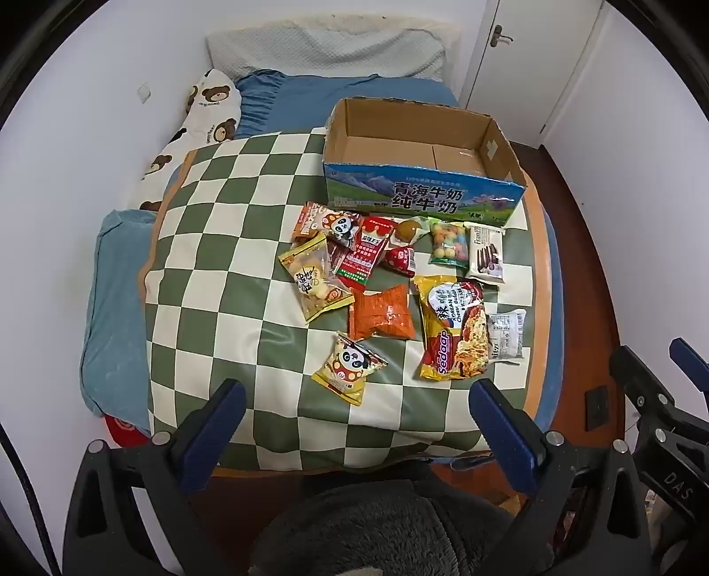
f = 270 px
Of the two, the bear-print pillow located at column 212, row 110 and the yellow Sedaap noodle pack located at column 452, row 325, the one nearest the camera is the yellow Sedaap noodle pack.
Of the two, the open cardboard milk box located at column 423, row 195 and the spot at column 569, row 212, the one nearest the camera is the open cardboard milk box located at column 423, row 195.
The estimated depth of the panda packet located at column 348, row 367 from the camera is 383 millimetres.
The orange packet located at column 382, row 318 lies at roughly 406 millimetres from the camera.
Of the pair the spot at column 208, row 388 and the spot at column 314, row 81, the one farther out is the spot at column 314, row 81.
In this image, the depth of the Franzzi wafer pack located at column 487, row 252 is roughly 422 millimetres.
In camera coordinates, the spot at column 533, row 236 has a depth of 433 millimetres.
